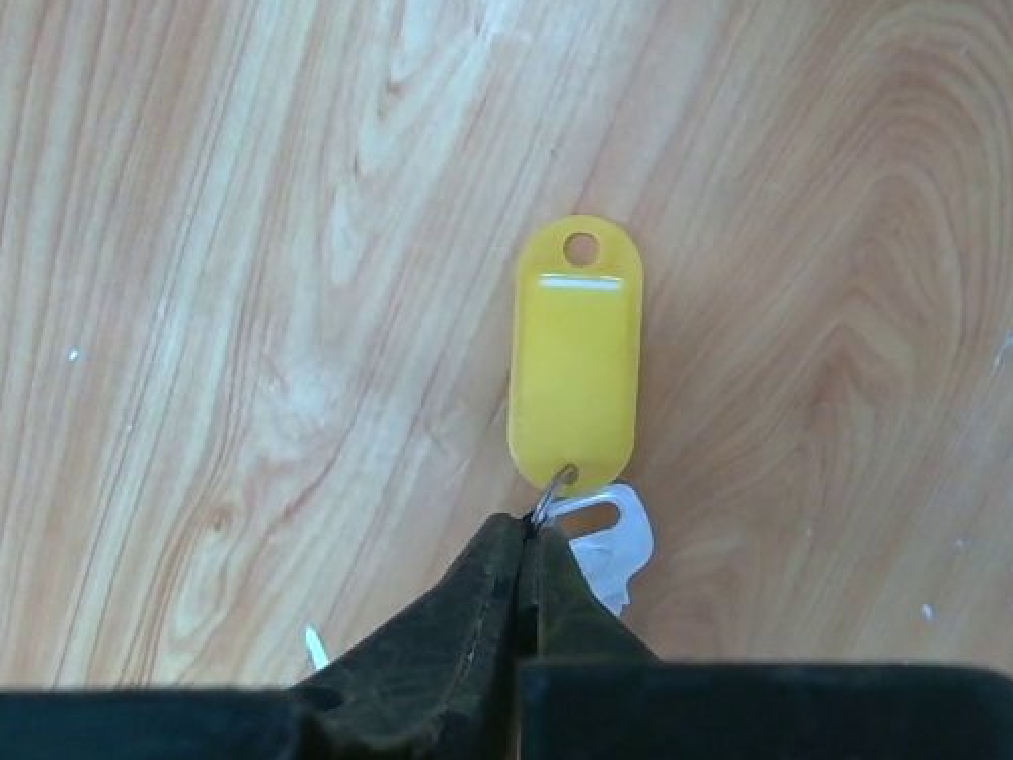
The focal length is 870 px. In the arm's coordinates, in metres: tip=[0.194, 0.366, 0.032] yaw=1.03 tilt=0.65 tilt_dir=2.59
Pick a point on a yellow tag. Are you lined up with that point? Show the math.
Yellow tag: at (576, 300)
Going straight down, the gripper lands at: (527, 509)
Gap right in the picture ≈ 0.009 m
Gap up in the picture ≈ 0.041 m
Picture right, in the arm's axes = (cos(yaw), sin(yaw)) = (cos(1.03), sin(1.03)) = (0.515, 0.857)
Picture up, in the arm's axes = (-sin(yaw), cos(yaw)) = (-0.857, 0.515)
Move = gap right × picture right + gap up × picture up = 0.009 × (0.515, 0.857) + 0.041 × (-0.857, 0.515) = (-0.031, 0.029) m
Target = tip + move = (0.194, 0.366) + (-0.031, 0.029) = (0.163, 0.395) m
Distance to move = √((-0.031)² + 0.029²) = 0.042 m
Lined up (within 0.02 m)? 0.042 ≥ 0.02, so no
